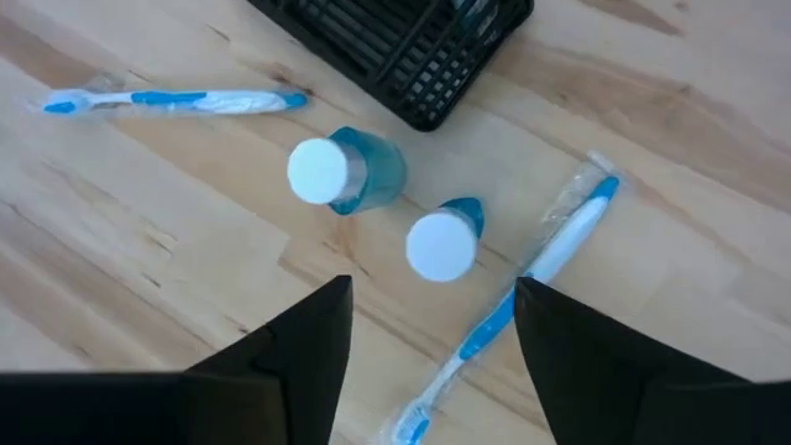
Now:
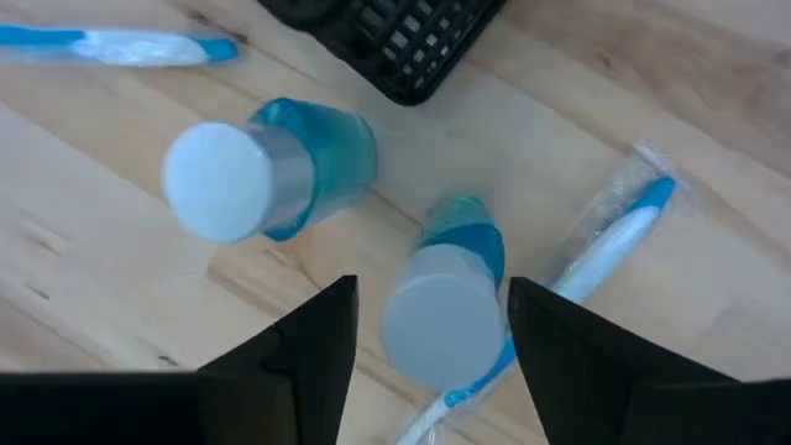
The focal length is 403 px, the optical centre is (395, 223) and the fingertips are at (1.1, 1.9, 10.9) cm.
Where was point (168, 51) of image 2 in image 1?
[263, 103]
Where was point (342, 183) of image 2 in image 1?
[381, 183]
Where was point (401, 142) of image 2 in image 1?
[420, 158]
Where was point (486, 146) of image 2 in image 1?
[481, 159]
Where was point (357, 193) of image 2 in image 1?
[391, 195]
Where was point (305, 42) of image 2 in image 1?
[354, 93]
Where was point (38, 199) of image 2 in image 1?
[158, 210]
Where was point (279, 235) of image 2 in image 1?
[343, 209]
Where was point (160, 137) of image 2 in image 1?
[250, 163]
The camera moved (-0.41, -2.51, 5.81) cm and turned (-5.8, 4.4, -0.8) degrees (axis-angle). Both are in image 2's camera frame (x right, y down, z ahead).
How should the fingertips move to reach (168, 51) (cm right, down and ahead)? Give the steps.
In image 1: (263, 103)
Lens distortion: small
With the camera's turn undone = (263, 103) rotated by (5.8, -4.4, 0.8) degrees = (224, 50)
Disparity in x = 224 − 168 = 56 px
Pixels from centre = 224 − 395 = -171 px
Depth = (focal length × move right − pixels from centre × move ahead) / disparity = (403 × (-0.41) − (-171) × 5.81) / 56 = (-165.23 − (-993.51)) / 56 = 828.28 / 56 = 14.8 cm
Right of the camera = (x − centre x) × depth / focal length = (168 − 395) × 14.8 / 403 = -8.3 cm
Down from the camera = (y − centre y) × depth / focal length = (51 − 223) × 14.8 / 403 = -6.3 cm
Offset = (right, down, depth) − fingertips = (-8.3, -6.3, 14.8) − (1.1, 1.9, 10.9) = (-9.4, -8.2, 3.9) cm
Between the fingers? no
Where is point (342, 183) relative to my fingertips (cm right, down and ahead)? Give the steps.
In image 1: (381, 183)
Lens distortion: small
With the camera's turn undone = (381, 183) rotated by (5.8, -4.4, 0.8) degrees = (350, 140)
Disparity in y = 140 − 183 = -43 px
Pixels from centre = 140 − 223 = -83 px
Depth = (focal length × move down − pixels from centre × move ahead) / disparity = (403 × (-2.51) − (-83) × 5.81) / (-43) = (-1011.53 − (-482.23)) / (-43) = -529.3 / (-43) = 12.3 cm
Right of the camera = (x − centre x) × depth / focal length = (342 − 395) × 12.3 / 403 = -1.6 cm
Down from the camera = (y − centre y) × depth / focal length = (183 − 223) × 12.3 / 403 = -1.2 cm
Offset = (right, down, depth) − fingertips = (-1.6, -1.2, 12.3) − (1.1, 1.9, 10.9) = (-2.7, -3.1, 1.4) cm
Between the fingers? no
